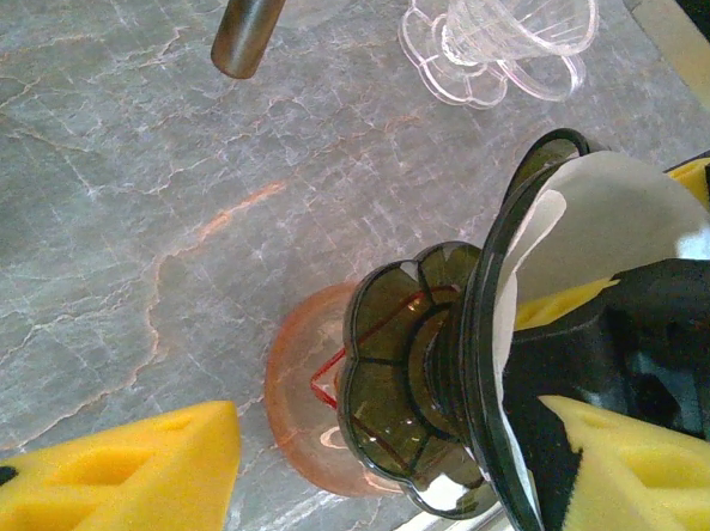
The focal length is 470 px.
- What is the distance that the fingertips are from the white coffee filter at pixel 611,218?
- 79 mm
- So if I just push forward from here, do I pass within 20 mm of the tilted dark dripper at pixel 407,379? (Y/N)
- N
- Relative to the gripper, how far over to the left or right is the orange saucer at pixel 293,403?
- 43 mm to the left
- How much reach is still needed along the approach axis to get level with the orange saucer at pixel 293,403?
- 103 mm
